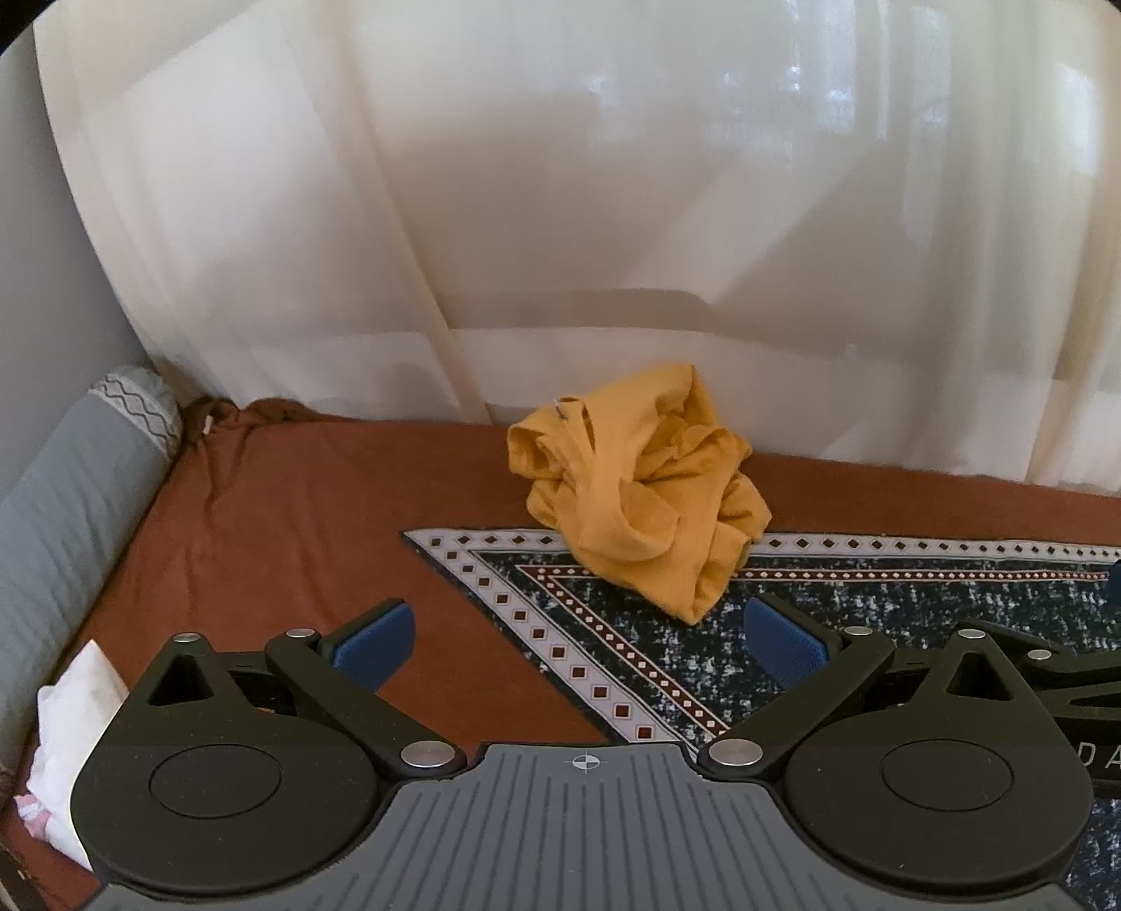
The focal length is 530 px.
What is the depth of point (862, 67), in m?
0.219
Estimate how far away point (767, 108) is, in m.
0.262
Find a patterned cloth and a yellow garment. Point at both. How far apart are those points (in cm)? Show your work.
Patterned cloth: pixel (648, 675), depth ≈ 30.9 cm
Yellow garment: pixel (636, 476), depth ≈ 37.4 cm
Offset in the image plane ≈ 12.4 cm
Depth offset = 37.4 - 30.9 = 6.5 cm
Straight-line distance = sqrt(offset in the image plane^2 + depth offset^2) = sqrt(12.4^2 + 6.5^2) = 14.0 cm
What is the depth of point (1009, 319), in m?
0.311
